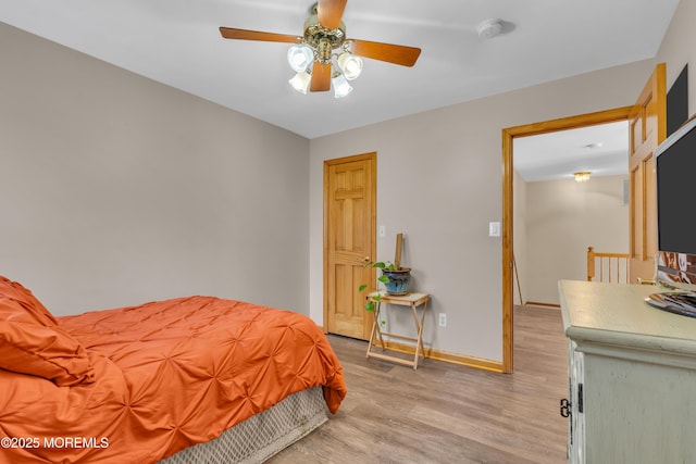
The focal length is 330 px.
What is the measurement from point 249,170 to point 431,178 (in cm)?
186

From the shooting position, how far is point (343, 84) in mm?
2010

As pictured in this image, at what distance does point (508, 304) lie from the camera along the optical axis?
2.80 metres

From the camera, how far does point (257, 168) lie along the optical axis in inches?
137

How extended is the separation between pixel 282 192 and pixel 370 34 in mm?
2088

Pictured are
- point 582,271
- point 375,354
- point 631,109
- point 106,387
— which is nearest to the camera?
point 106,387

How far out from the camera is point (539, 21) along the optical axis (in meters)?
1.91

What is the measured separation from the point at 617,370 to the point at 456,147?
2738mm

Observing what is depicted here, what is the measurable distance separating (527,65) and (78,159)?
3.27 metres

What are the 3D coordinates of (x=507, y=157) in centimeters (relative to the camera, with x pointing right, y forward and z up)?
(138, 283, 65)

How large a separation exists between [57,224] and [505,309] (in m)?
3.42

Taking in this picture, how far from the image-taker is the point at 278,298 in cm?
368

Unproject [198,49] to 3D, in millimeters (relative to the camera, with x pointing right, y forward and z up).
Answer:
(-1021, 2227, 1247)

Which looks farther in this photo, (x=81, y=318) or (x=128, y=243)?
(x=128, y=243)

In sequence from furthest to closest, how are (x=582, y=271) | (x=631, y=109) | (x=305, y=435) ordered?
(x=582, y=271) → (x=631, y=109) → (x=305, y=435)

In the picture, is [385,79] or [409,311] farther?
[409,311]

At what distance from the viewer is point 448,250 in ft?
10.2

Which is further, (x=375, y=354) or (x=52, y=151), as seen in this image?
(x=375, y=354)

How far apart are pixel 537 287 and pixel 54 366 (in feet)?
23.1

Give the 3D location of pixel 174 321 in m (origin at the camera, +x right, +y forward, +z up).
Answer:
(-1.01, 1.90, -0.52)

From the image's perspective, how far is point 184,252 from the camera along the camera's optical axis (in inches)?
113

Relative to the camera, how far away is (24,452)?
93 centimetres

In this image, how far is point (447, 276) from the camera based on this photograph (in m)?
3.11
